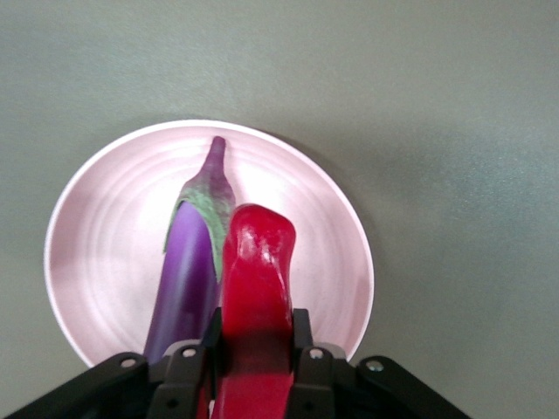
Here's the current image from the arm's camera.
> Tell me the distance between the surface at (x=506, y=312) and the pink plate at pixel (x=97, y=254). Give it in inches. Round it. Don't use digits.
eleven inches
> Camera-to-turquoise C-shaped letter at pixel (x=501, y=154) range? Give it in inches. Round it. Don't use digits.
not in the image
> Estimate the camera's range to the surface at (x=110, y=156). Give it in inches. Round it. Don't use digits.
seven inches
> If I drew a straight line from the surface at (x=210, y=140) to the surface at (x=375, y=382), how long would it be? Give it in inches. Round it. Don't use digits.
six inches
